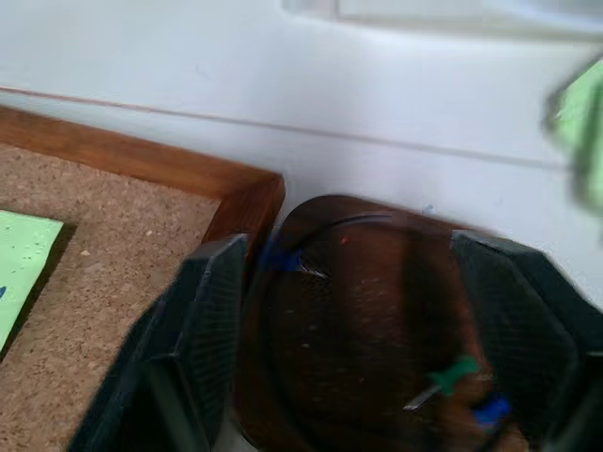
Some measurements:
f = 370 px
If I'm looking through this camera, how far away is the tray at <357, 377>?
=> 11.0 centimetres.
10 centimetres: is the point at <573, 170> farther than that from the camera?
=> Yes.
Tell me how far it is between the point at <347, 320> and the point at <64, 141>.
=> 14.4 centimetres.
What's the distance from my viewpoint to the point at <64, 141>?
=> 16.3 centimetres.
I need to know: is the point at <85, 363> nearer the camera than the point at <198, 297> is?
=> No.
Estimate the distance that separates the point at <127, 160> and the tray at <357, 377>.
=> 12.5 centimetres.
Judging from the image, how far is the point at <68, 132> from the point at <573, 170>?
=> 22.2 centimetres.
So how far away from us is the point at <68, 132> in this picture?
=> 16.6 centimetres.
